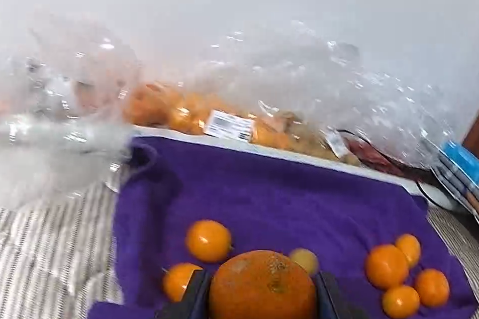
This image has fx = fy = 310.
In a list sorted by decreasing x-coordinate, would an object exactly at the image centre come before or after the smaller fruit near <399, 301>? after
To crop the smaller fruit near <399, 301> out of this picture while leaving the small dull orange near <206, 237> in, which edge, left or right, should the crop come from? right
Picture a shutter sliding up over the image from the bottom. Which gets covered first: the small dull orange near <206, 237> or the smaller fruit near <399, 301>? the smaller fruit
